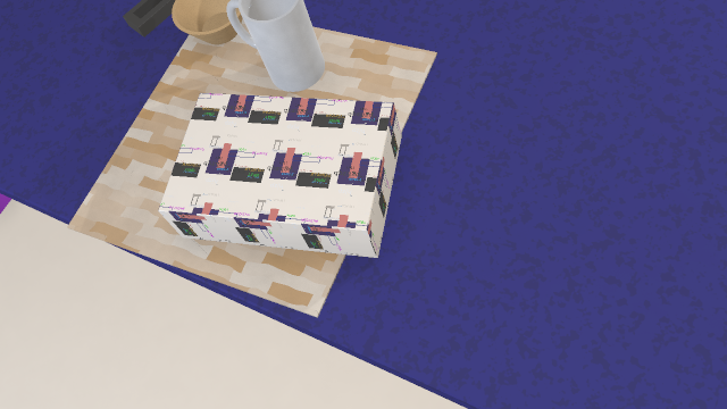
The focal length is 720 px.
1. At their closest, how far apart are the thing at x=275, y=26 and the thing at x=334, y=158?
Around 51 millimetres.
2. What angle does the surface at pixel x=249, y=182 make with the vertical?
Around 90 deg.
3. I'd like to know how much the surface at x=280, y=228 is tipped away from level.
Around 90 deg.
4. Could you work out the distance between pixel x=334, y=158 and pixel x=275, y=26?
Around 154 millimetres.
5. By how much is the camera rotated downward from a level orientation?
Around 60 deg.
